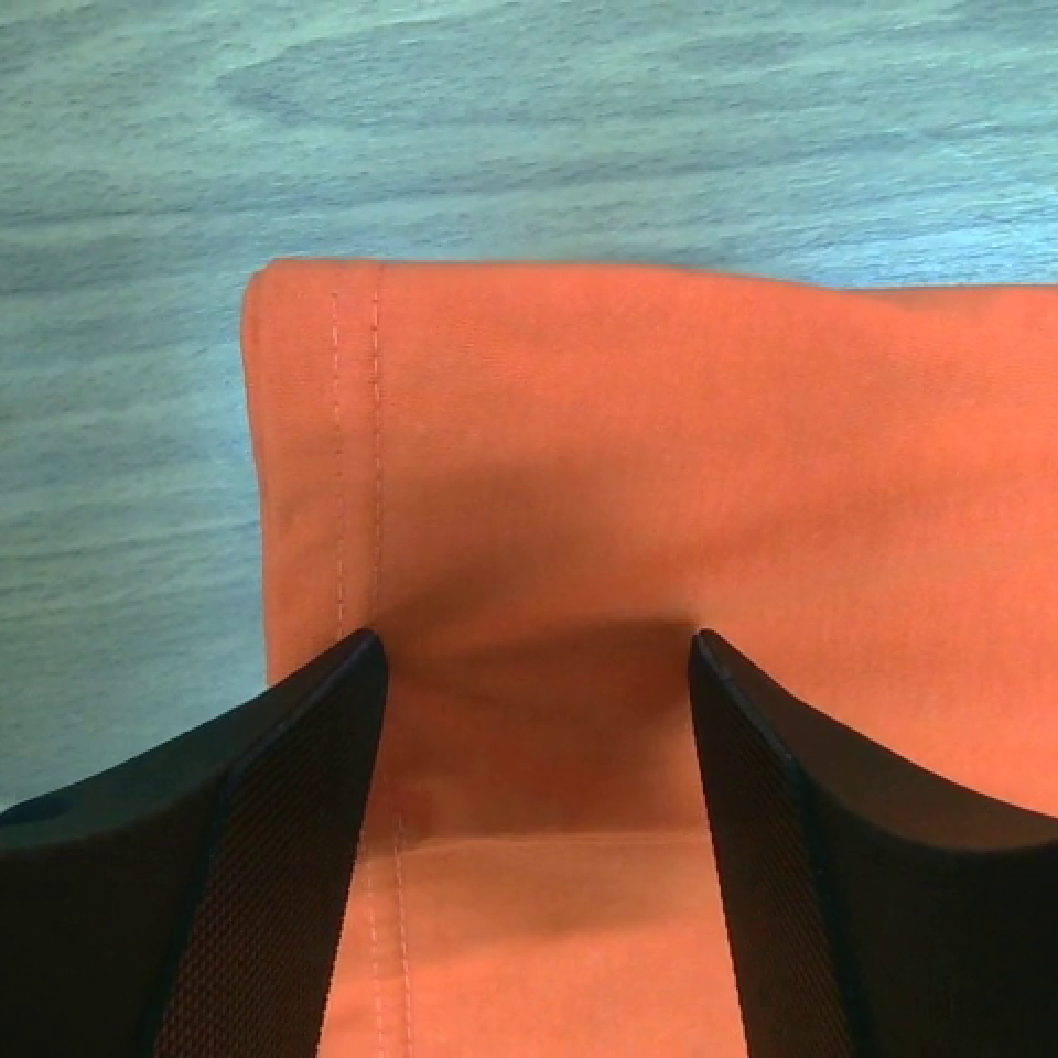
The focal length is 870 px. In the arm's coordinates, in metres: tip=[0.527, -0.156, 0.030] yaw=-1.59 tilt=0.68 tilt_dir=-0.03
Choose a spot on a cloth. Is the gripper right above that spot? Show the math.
Cloth: pixel (970, 512)
Where the gripper would land: (531, 642)
Error right in the picture ≈ 0.075 m
Error up in the picture ≈ 0.023 m
Picture right, in the arm's axes = (cos(yaw), sin(yaw)) = (cos(-1.59), sin(-1.59)) = (-0.019, -1.000)
Picture up, in the arm's axes = (-sin(yaw), cos(yaw)) = (1.000, -0.019)
Move = error right × picture right + error up × picture up = 0.075 × (-0.019, -1.000) + 0.023 × (1.000, -0.019) = (0.022, -0.075) m
Target = tip + move = (0.527, -0.156) + (0.022, -0.075) = (0.549, -0.231) m
Distance to move = √(0.022² + (-0.075)²) = 0.078 m
Lined up (within 0.02 m)? 0.078 ≥ 0.02, so no
